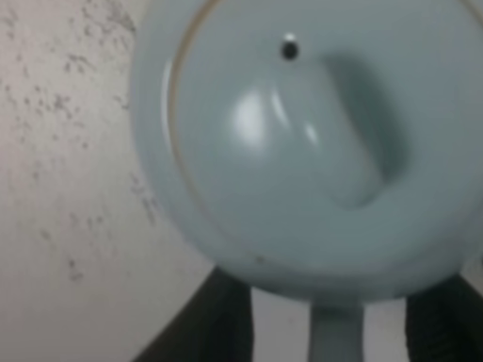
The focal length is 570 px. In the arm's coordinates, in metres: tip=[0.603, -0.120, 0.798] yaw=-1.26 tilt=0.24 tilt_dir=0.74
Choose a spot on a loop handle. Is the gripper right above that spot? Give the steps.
Loop handle: pixel (337, 338)
Where the gripper would land: (315, 280)
Gap right in the image ≈ 0.004 m
Gap up in the image ≈ -0.002 m
Image right, in the arm's axes = (cos(yaw), sin(yaw)) = (cos(-1.26), sin(-1.26)) = (0.306, -0.952)
Image up, in the arm's axes = (-sin(yaw), cos(yaw)) = (0.952, 0.306)
Move = gap right × image right + gap up × image up = 0.004 × (0.306, -0.952) + (-0.002) × (0.952, 0.306) = (-0.001, -0.004) m
Target = tip + move = (0.603, -0.120) + (-0.001, -0.004) = (0.602, -0.124) m
Length of the move = √((-0.001)² + (-0.004)²) = 0.004 m
Lined up (within 0.02 m)? 0.004 < 0.02, so yes
